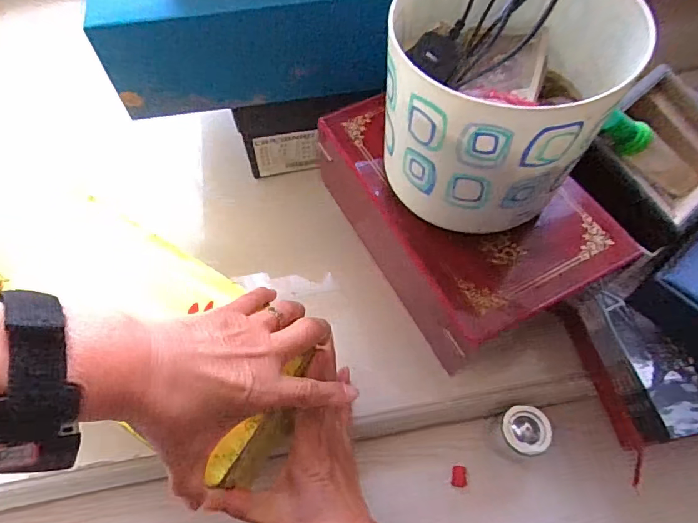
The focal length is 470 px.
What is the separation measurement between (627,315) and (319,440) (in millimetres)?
262

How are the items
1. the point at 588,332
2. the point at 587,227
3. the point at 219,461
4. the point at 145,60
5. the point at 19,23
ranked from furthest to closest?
the point at 19,23, the point at 588,332, the point at 145,60, the point at 587,227, the point at 219,461

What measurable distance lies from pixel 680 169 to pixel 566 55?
15.2 centimetres

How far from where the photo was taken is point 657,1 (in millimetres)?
534

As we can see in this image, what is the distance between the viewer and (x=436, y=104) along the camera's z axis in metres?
0.238

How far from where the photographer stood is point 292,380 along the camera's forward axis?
11.87 inches

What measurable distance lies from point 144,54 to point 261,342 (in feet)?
0.813

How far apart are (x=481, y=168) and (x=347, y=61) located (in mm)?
187

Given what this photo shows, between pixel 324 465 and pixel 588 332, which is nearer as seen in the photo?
pixel 324 465

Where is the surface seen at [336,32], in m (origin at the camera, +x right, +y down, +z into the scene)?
(-0.011, -0.180, 0.370)

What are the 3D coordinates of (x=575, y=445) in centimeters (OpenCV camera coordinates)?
(20.1, 16.5, 42.4)

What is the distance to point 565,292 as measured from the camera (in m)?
0.307

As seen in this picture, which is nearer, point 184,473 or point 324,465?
point 184,473

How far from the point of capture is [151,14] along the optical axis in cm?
34.2

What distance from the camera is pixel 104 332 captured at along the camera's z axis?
0.217 m

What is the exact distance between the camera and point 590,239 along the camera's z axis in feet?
1.083

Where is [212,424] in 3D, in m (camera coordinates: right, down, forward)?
(-0.079, 0.094, 0.266)

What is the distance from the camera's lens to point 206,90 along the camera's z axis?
407mm

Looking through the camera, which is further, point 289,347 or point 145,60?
point 145,60

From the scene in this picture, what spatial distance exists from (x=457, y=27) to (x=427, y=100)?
0.293 feet

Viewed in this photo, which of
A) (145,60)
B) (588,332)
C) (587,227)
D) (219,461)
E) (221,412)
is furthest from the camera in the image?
(588,332)

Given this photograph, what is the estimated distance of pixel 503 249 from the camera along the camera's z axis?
326 millimetres

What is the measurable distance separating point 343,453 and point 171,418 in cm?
16.1
